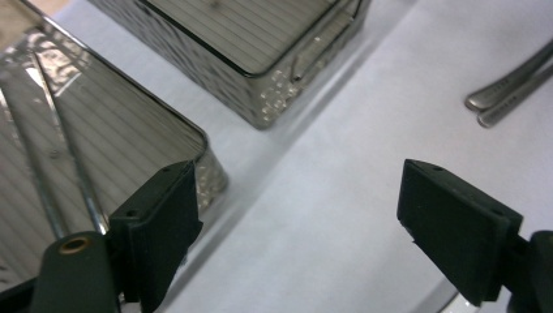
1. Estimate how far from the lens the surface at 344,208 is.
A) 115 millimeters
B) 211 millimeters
B) 211 millimeters
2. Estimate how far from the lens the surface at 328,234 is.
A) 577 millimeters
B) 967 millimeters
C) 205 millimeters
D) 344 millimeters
C) 205 millimeters
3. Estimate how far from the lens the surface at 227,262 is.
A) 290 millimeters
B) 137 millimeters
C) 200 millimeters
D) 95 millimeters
C) 200 millimeters
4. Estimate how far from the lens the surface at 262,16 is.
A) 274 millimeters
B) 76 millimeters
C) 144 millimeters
A) 274 millimeters
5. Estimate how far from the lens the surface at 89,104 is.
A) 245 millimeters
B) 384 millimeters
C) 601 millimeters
A) 245 millimeters
